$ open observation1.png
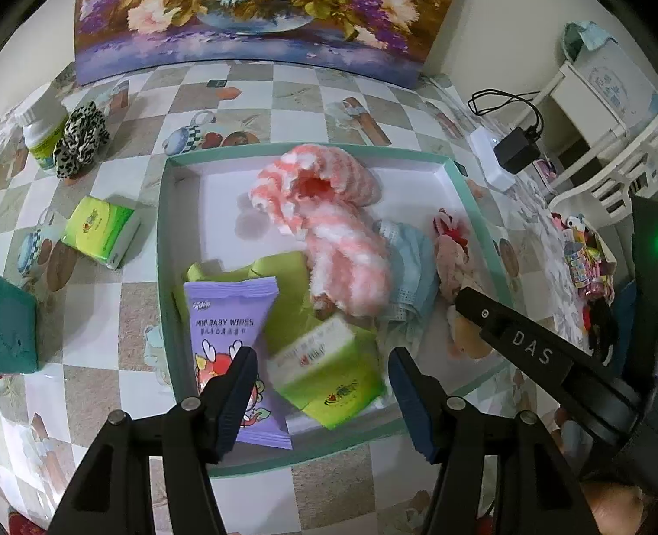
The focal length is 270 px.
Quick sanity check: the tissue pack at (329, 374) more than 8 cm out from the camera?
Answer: Yes
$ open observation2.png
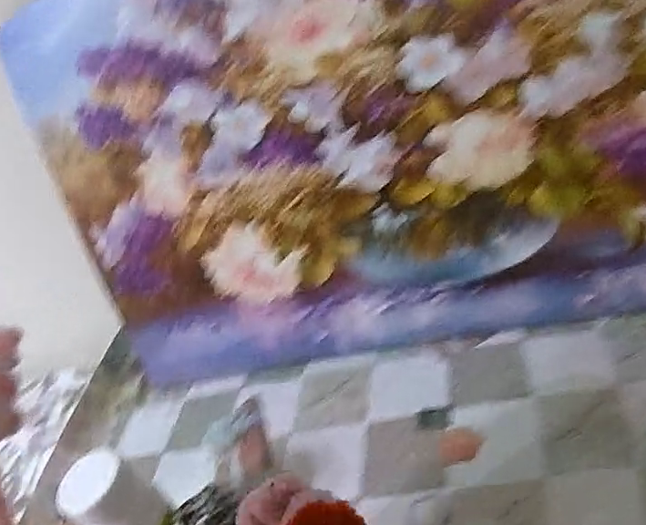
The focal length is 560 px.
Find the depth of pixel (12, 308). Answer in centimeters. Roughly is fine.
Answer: 64 cm
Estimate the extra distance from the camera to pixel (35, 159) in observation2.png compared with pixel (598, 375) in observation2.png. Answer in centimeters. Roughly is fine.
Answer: 18 cm
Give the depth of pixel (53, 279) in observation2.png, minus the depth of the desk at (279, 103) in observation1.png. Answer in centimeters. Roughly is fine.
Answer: 34 cm
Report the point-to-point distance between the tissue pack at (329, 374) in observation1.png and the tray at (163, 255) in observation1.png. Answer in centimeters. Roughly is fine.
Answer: 13 cm
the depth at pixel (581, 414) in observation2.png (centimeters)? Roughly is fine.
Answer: 33 cm
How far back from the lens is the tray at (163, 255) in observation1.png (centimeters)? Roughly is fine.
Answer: 16 cm
